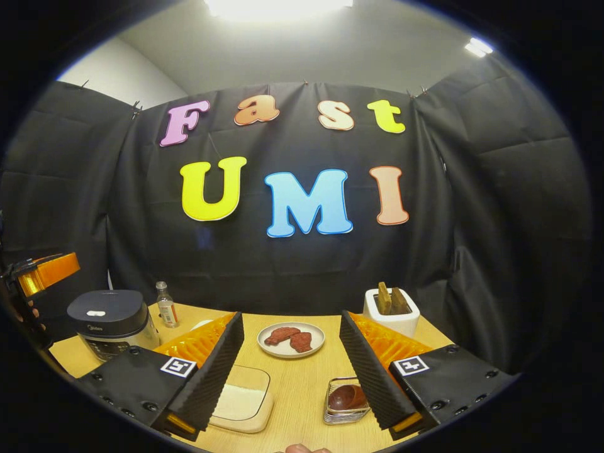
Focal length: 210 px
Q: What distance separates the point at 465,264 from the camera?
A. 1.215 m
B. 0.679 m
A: B
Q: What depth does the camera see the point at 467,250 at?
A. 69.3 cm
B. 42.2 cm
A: A
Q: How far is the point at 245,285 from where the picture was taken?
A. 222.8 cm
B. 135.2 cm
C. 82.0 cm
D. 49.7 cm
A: C
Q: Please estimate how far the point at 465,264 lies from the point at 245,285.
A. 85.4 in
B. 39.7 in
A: B
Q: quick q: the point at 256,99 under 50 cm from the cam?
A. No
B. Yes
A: A
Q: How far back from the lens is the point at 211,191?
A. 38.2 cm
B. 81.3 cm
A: B
